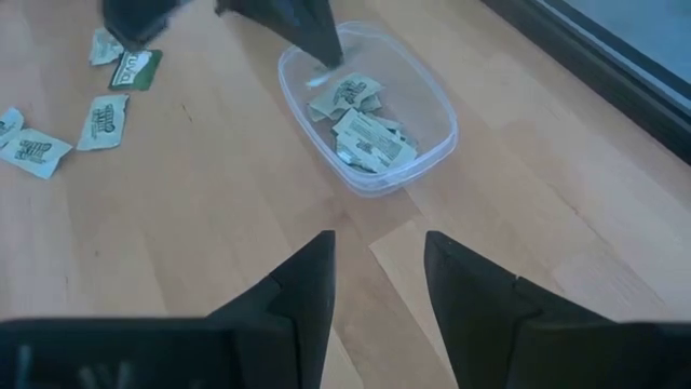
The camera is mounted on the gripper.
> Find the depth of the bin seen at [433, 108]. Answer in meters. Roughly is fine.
About 0.28 meters from the camera.
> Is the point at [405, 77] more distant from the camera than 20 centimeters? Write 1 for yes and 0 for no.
1
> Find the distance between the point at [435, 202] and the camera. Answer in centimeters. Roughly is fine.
Maybe 26 centimeters.
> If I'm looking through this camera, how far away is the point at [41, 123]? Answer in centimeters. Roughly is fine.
Depth: 32 centimeters.
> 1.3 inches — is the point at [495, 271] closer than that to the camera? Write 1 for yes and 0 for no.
0
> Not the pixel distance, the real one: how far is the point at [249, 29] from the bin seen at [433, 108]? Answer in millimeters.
Approximately 215 millimeters.
